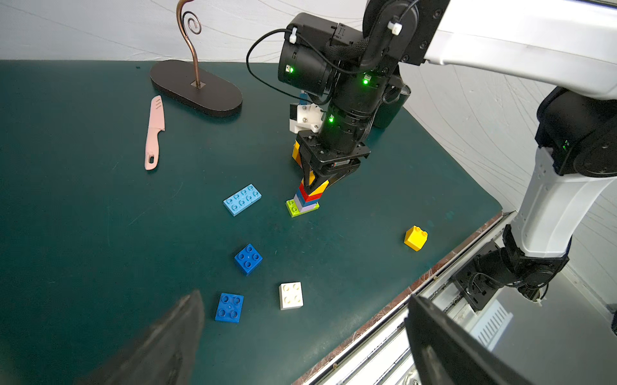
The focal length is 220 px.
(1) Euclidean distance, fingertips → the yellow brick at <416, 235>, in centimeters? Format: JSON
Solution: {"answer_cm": 42.5}
